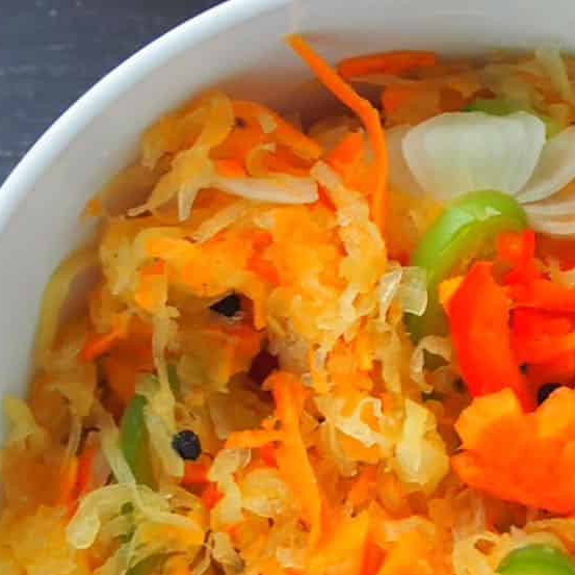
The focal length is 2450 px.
At full length, the shredded carrot at [360, 113] measures close to 0.03 meters.
In this image, the depth of the pickled papaya salad at [462, 504] is roughly 0.40 meters.
The segment joining the pickled papaya salad at [462, 504] and the shredded carrot at [360, 113] has a length of 0.06 meters.
